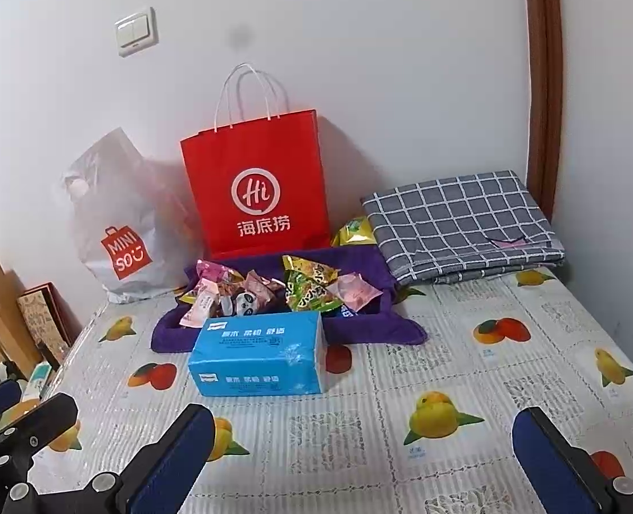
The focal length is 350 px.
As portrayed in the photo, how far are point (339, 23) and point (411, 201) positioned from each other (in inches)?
14.74

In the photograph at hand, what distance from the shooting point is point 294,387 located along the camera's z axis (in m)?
0.376

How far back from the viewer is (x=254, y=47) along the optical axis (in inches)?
22.29

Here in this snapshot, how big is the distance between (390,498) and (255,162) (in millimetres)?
509

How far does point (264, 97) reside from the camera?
0.615m

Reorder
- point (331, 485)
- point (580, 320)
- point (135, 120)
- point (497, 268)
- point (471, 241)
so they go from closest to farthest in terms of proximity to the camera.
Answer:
point (331, 485) < point (580, 320) < point (497, 268) < point (471, 241) < point (135, 120)

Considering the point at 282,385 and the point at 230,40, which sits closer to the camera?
the point at 282,385

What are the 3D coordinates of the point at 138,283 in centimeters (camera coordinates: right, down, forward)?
(-34.7, 4.0, 62.0)

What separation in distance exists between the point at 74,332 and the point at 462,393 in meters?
1.037

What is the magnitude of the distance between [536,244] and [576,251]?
0.481 ft

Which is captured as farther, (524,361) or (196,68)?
(196,68)

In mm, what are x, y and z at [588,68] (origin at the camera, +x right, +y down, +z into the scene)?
(470, -377, 432)

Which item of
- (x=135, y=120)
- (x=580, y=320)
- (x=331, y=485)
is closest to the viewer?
(x=331, y=485)

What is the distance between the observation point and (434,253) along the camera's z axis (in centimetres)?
55.1

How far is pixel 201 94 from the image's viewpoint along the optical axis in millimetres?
605

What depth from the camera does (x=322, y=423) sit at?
0.340 metres

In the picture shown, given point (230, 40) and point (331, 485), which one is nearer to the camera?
point (331, 485)

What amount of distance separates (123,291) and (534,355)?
0.718 metres

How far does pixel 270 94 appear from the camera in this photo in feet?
2.011

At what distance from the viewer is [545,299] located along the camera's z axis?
0.452 m

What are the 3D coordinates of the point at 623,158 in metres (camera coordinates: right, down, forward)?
(0.501, -0.194, 0.409)

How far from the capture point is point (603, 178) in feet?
1.548

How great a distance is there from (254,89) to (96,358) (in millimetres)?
549
